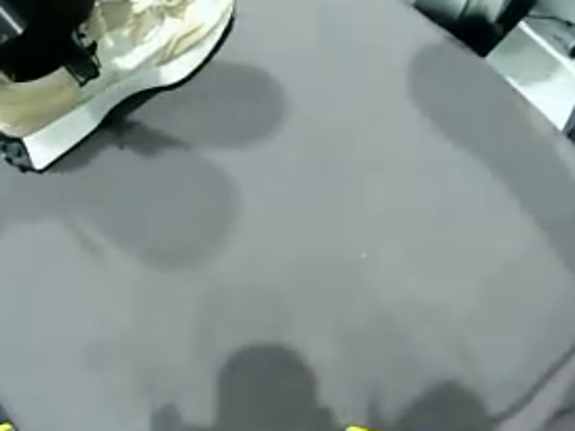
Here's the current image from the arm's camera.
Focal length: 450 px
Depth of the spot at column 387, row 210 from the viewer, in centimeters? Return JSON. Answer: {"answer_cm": 37.8}
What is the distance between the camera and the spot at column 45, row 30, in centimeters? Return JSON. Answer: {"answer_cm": 23.9}
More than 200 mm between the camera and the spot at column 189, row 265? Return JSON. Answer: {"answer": true}
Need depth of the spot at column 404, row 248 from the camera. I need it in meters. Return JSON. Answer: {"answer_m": 0.365}
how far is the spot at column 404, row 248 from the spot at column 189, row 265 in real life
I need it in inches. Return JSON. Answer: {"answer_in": 7.0}
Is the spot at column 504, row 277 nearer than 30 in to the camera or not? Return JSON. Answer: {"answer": true}
